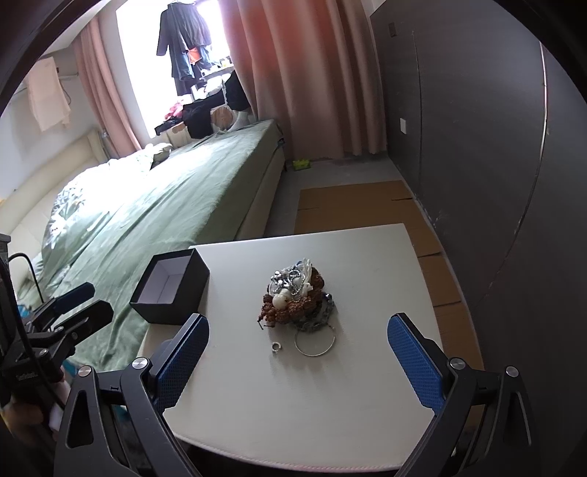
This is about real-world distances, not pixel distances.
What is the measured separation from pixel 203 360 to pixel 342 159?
174.4cm

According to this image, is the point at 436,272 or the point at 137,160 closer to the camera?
the point at 436,272

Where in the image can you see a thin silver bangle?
(315, 341)

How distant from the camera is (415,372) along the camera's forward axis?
73 mm

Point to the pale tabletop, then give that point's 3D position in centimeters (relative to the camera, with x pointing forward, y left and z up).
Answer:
(293, 410), at (20.1, 0.4, -17.1)

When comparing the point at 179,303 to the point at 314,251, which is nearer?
the point at 179,303

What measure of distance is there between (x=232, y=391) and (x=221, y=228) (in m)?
0.497

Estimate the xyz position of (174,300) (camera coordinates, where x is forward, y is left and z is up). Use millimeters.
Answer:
(275, 170, -66)

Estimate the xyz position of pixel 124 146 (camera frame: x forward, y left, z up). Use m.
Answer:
(1.550, 1.693, 1.035)

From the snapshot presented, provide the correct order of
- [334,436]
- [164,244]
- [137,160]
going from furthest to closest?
[137,160] > [164,244] > [334,436]

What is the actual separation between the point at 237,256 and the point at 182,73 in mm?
2104

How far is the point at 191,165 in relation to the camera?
3.270 ft

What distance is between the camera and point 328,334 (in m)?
0.263

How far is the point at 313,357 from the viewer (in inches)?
9.63

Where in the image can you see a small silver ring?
(275, 347)

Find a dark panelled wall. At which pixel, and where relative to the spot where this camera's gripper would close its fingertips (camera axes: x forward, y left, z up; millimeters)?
[477,154], offset (352, -553, 338)

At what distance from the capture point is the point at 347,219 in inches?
44.55

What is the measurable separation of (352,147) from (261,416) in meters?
1.715

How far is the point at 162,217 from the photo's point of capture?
0.628 m

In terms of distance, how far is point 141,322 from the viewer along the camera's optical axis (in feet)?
1.084

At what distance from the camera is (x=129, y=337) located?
30.8cm
